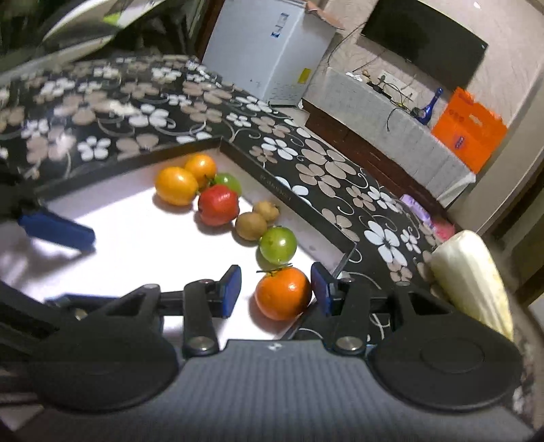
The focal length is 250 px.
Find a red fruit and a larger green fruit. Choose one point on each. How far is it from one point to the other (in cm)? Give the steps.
Red fruit: at (218, 201), depth ≈ 20.0 cm
Larger green fruit: at (278, 243), depth ≈ 19.9 cm
Offset across the image ≈ 5.9 cm
Depth offset = 20.0 - 19.9 = 0.1 cm
Total distance = sqrt(offset across the image^2 + depth offset^2) = sqrt(5.9^2 + 0.1^2) = 5.9 cm
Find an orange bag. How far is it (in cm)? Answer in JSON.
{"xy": [471, 131], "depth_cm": 113.8}
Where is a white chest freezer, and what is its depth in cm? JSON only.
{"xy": [267, 46], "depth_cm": 153.7}
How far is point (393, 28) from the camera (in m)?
1.442
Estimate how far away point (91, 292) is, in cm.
12.8
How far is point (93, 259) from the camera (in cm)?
14.5
